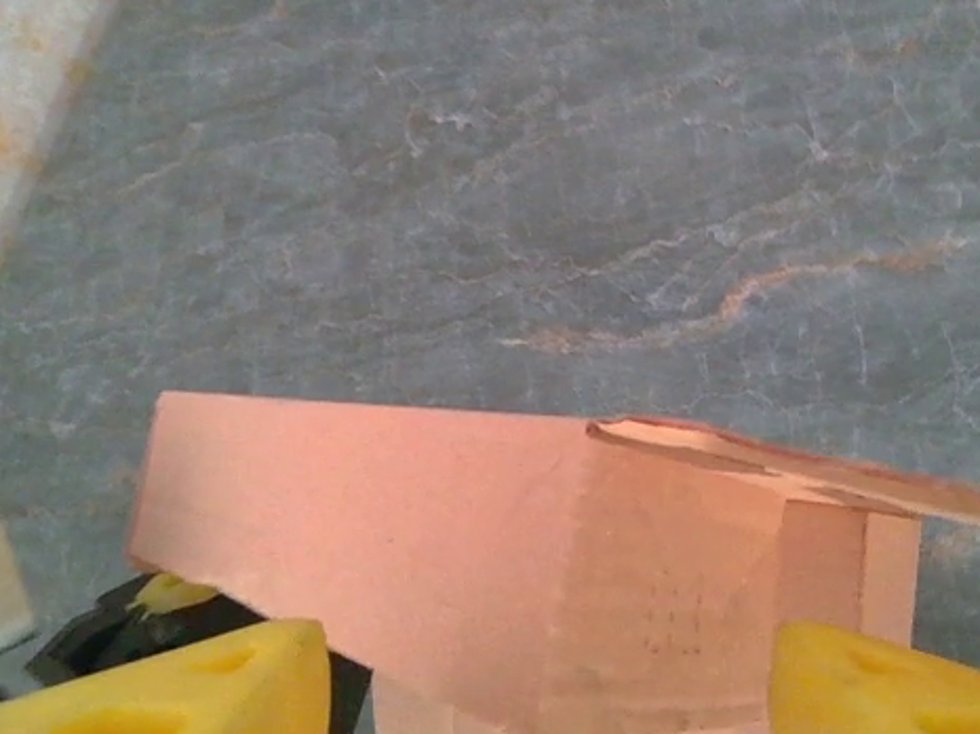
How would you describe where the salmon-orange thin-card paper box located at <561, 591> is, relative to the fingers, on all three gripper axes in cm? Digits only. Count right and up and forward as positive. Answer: [0.1, 0.3, 0.8]
